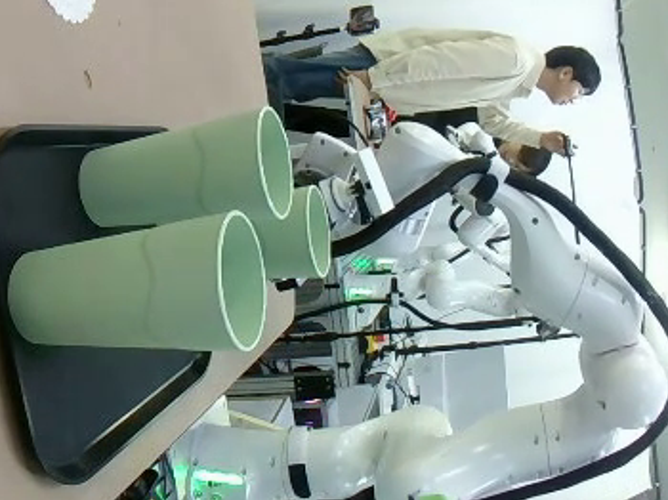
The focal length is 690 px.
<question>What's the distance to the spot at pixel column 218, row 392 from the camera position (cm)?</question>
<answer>77</answer>
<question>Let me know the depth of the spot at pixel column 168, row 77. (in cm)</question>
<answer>78</answer>
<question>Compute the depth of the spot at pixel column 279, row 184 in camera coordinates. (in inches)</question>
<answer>21</answer>
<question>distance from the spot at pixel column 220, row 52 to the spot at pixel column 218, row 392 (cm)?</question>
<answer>50</answer>
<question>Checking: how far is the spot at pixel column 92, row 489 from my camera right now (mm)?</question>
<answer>514</answer>
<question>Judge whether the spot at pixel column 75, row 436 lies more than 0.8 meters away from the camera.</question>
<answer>No</answer>
